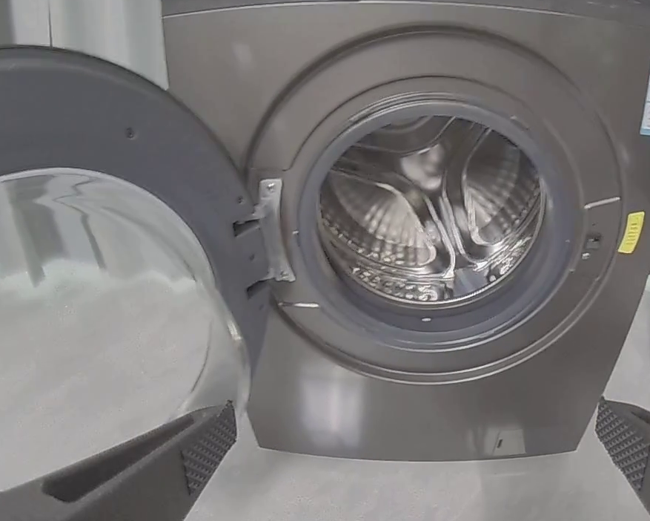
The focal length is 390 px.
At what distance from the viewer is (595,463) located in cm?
57.2

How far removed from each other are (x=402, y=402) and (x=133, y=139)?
1.618 feet

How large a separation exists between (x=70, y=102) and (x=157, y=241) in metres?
0.133

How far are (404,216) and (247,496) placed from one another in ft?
1.937

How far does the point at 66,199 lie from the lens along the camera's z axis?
10.46 inches

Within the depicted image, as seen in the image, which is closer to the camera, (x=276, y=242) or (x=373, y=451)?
(x=276, y=242)

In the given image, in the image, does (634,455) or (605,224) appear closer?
(634,455)

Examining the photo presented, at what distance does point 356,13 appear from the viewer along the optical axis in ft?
1.039

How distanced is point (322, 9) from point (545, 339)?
48.7 centimetres

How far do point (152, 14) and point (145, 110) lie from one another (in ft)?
2.658

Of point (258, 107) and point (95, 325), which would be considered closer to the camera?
point (95, 325)

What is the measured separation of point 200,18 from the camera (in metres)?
0.349

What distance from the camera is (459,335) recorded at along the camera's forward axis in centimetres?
48.8

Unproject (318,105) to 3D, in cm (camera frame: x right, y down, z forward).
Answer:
(-1.1, -15.9, 38.2)

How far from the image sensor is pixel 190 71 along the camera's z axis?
382 millimetres

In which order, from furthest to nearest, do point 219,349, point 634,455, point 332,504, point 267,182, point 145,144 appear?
point 332,504, point 267,182, point 219,349, point 145,144, point 634,455

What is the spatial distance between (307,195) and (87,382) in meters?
0.286

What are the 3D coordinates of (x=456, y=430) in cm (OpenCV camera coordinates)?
(20.4, 28.3, 58.5)

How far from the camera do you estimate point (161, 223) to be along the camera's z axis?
33.4 cm

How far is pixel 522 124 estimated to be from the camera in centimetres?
34.1

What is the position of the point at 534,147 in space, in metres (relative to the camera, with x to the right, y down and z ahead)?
(0.214, -0.116, 0.347)

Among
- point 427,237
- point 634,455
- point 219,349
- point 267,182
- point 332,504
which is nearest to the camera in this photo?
point 634,455

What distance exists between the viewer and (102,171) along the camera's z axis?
28.1 cm
